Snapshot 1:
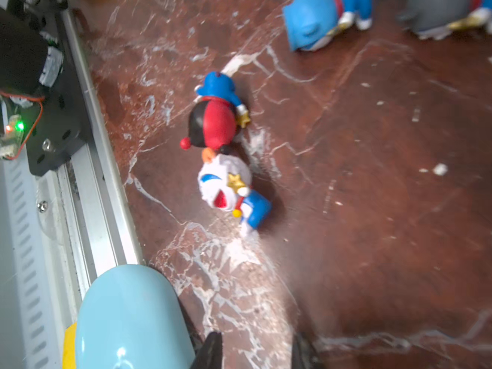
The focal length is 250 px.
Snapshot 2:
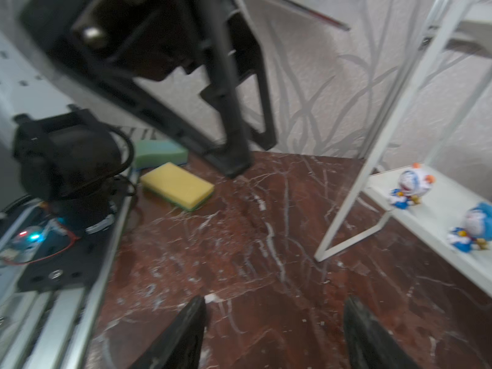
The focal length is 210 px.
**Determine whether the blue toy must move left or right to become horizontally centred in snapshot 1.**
left

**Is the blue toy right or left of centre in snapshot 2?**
right

